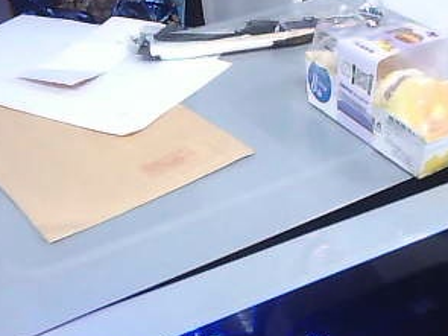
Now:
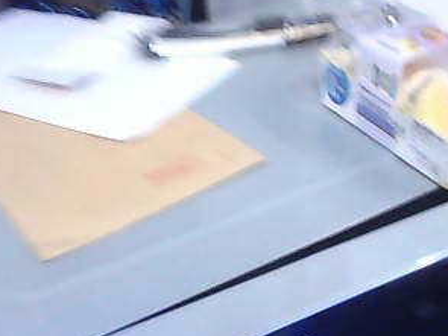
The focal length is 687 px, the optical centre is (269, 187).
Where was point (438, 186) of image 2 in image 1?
[411, 176]
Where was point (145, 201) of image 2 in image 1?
[141, 189]
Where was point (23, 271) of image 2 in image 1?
[30, 251]
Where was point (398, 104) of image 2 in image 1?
[375, 100]
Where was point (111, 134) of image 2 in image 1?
[111, 129]
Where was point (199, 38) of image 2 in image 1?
[194, 41]
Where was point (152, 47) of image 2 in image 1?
[150, 50]
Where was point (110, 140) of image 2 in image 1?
[110, 135]
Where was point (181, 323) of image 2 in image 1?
[173, 296]
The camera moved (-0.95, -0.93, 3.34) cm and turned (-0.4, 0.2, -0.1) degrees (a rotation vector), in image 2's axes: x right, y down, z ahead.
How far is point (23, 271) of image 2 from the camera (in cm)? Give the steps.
Same point in image 1: (30, 251)
Lens distortion: small
With the camera's turn undone = (30, 251) rotated by (0.4, -0.2, 0.1) degrees = (27, 246)
Shift in y = 246 - 271 = -25 px
Pixels from centre = 246 - 187 = 59 px
Depth = (focal length * move down - pixels from centre * move ahead) / shift = (687 * (-0.93) - 59 * 3.34) / (-25) = (-638.91 - 197.06) / (-25) = -835.97 / (-25) = 33.4 cm
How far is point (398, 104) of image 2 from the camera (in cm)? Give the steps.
Same point in image 1: (375, 100)
Lens distortion: small
With the camera's turn undone = (375, 100) rotated by (0.4, -0.2, 0.1) degrees = (373, 95)
Shift in x = 373 - 398 = -25 px
Pixels from centre = 373 - 269 = 104 px
Depth = (focal length * move right - pixels from centre * move ahead) / shift = (687 * (-0.95) - 104 * 3.34) / (-25) = (-652.65 - 347.36) / (-25) = -1000.01 / (-25) = 40.0 cm
